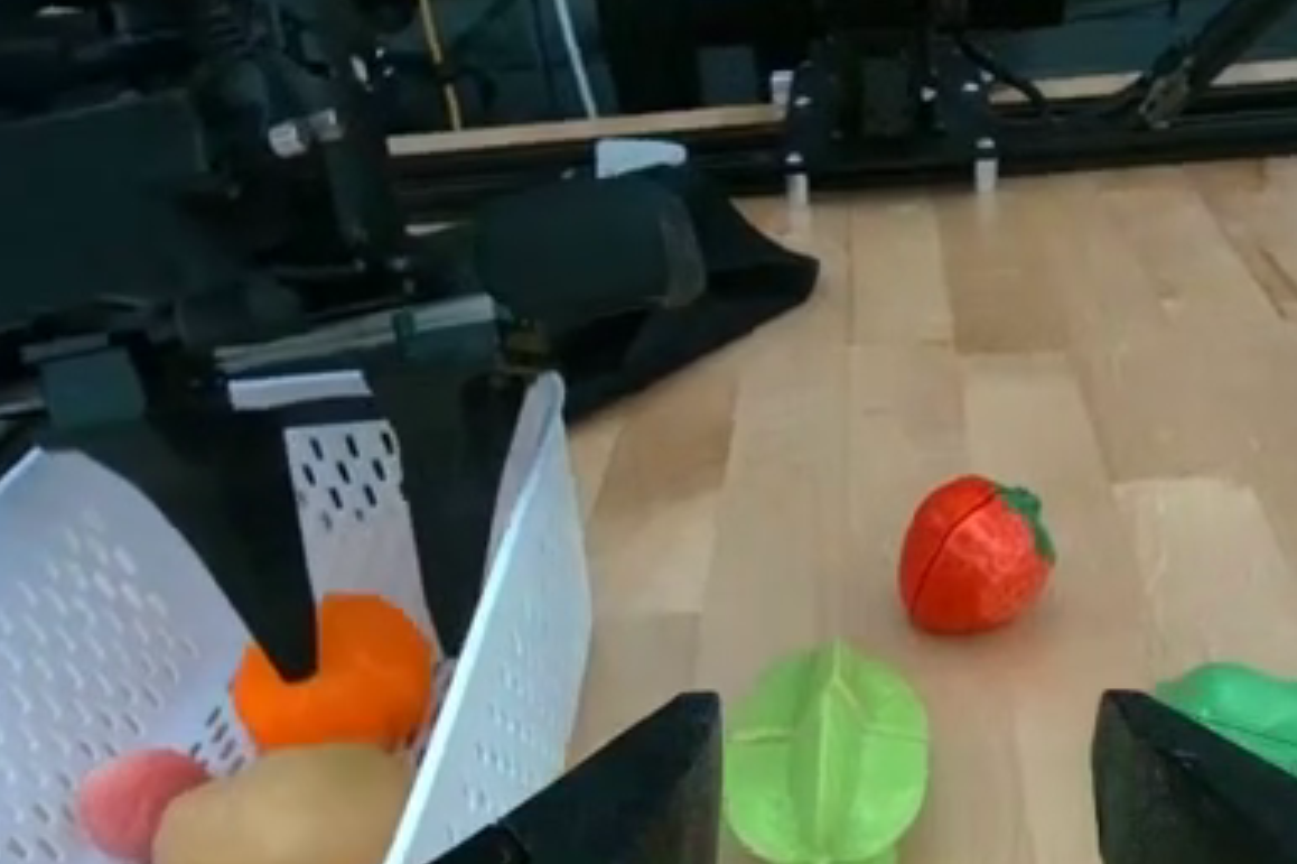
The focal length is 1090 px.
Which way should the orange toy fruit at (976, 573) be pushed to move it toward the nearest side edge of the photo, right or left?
right
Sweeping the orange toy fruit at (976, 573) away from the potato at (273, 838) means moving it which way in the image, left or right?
right
